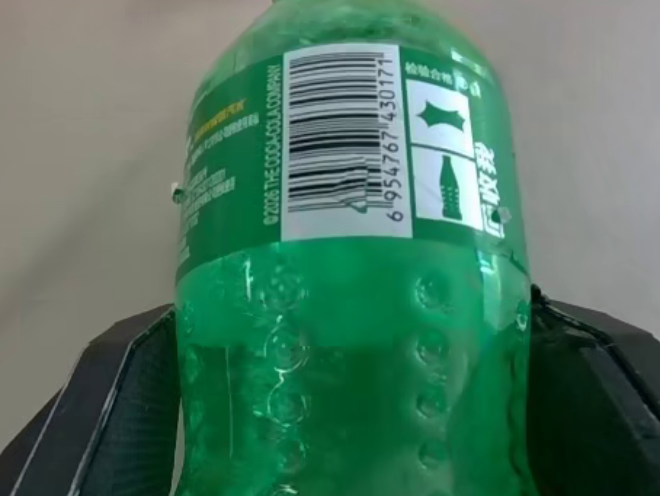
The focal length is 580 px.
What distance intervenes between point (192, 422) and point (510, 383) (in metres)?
0.043

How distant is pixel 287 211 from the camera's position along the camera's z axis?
0.074 metres

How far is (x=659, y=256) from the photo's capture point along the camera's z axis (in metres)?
0.118

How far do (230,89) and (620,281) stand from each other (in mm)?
83

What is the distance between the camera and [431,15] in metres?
0.094

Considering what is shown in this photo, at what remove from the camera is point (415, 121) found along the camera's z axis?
7.8 cm

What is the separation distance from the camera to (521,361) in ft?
0.255

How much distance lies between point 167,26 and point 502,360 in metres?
0.128

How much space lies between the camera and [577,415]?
72 millimetres

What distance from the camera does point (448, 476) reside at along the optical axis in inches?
2.72

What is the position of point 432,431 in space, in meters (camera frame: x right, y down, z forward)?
(0.012, 0.022, 0.069)

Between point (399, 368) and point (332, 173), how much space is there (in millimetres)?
26

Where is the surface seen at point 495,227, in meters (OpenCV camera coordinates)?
(0.022, -0.003, 0.079)

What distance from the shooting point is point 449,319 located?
0.235ft

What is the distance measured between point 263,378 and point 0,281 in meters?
0.082

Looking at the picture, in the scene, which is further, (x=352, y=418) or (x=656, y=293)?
(x=656, y=293)

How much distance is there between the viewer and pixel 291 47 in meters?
0.084

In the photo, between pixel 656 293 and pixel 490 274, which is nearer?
pixel 490 274

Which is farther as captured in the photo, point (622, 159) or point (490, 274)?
point (622, 159)

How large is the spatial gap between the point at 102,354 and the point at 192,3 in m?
0.117

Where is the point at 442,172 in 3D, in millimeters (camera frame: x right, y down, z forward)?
(15, -10, 77)
